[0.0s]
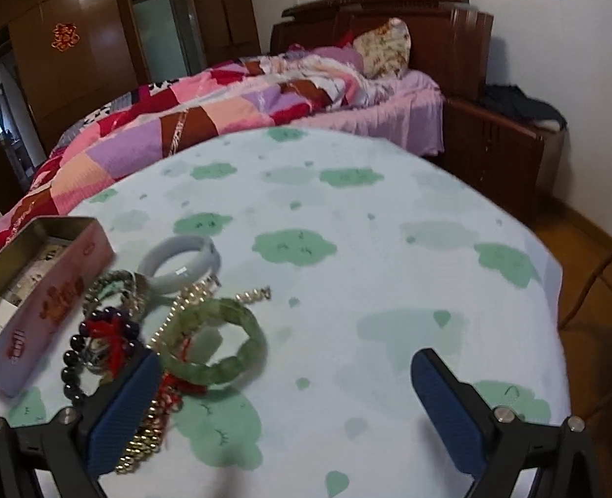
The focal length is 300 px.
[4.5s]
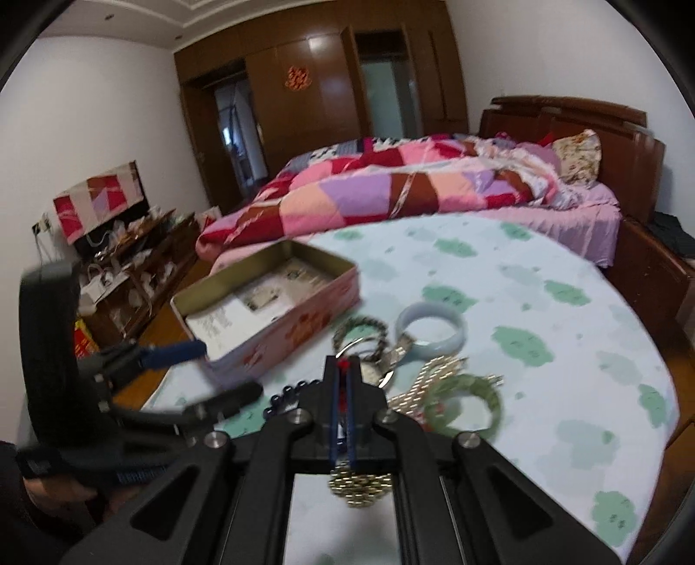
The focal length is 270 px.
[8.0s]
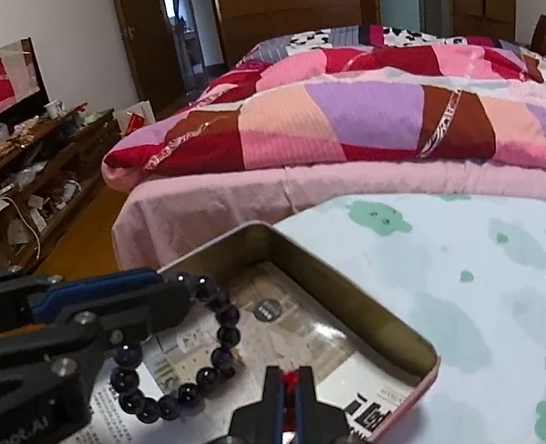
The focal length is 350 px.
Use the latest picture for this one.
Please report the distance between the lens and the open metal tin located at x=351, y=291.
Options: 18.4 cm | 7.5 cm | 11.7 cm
18.4 cm

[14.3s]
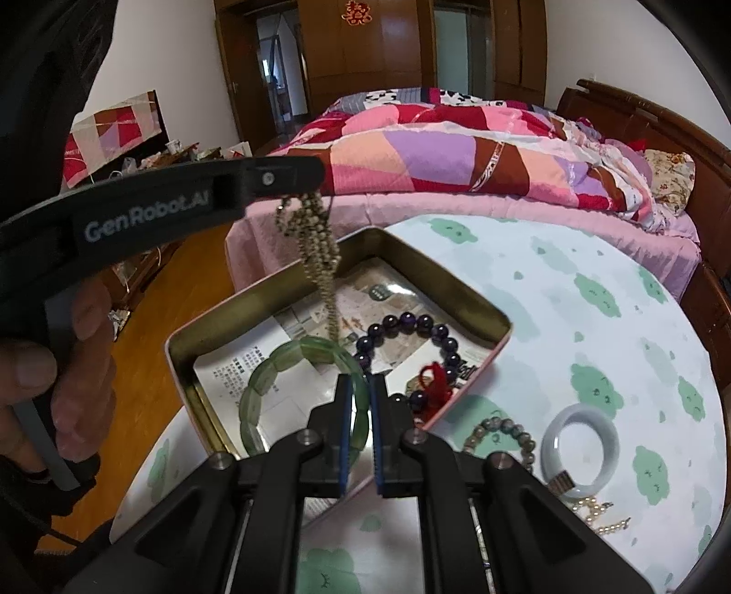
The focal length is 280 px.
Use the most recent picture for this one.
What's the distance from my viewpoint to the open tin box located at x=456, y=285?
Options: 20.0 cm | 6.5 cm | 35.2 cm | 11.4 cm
20.0 cm

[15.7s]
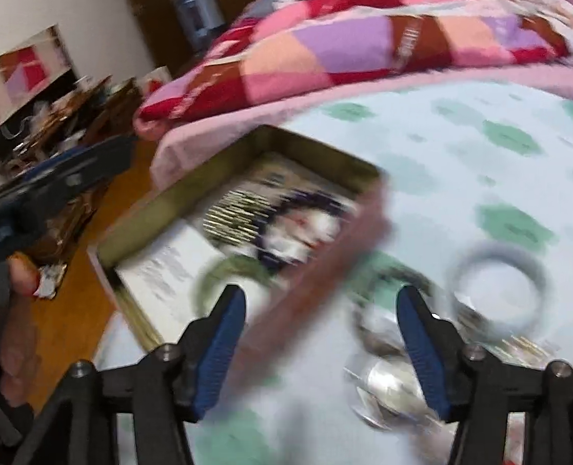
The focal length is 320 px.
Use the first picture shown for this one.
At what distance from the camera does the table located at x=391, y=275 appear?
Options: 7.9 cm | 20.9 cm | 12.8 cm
20.9 cm

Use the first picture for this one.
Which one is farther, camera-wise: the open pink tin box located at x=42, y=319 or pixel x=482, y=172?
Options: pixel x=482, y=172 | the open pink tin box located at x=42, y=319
pixel x=482, y=172

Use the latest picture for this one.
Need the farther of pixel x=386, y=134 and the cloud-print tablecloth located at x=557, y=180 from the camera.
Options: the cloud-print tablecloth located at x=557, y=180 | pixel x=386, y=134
pixel x=386, y=134

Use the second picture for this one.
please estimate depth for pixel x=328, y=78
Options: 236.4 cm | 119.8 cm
236.4 cm

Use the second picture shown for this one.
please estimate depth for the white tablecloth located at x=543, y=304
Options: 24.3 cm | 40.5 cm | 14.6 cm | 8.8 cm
24.3 cm

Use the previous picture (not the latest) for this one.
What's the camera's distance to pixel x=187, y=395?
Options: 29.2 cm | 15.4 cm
15.4 cm

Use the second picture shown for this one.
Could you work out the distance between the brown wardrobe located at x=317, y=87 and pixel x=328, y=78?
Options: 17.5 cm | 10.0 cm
17.5 cm

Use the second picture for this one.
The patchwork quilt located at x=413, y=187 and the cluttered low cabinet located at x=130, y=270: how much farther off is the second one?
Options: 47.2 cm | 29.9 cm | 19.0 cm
47.2 cm

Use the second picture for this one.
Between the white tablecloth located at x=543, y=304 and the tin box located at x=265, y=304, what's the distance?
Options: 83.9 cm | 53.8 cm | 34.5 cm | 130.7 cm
34.5 cm

